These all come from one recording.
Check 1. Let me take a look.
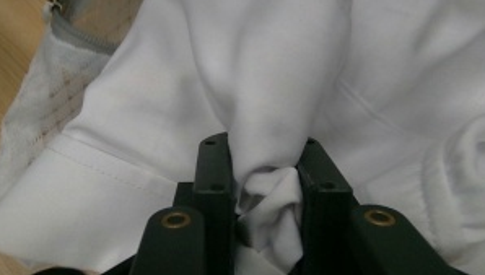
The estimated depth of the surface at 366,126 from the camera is 136 mm.
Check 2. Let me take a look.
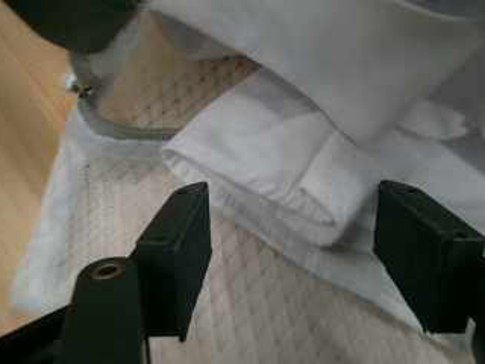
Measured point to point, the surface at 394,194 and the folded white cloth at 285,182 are 31 mm apart.
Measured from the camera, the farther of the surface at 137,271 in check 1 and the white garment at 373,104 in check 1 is the white garment at 373,104 in check 1.
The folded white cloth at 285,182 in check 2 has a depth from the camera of 99 mm.
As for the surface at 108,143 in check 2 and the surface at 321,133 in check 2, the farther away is the surface at 108,143 in check 2.
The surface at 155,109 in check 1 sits 104 mm from the camera.
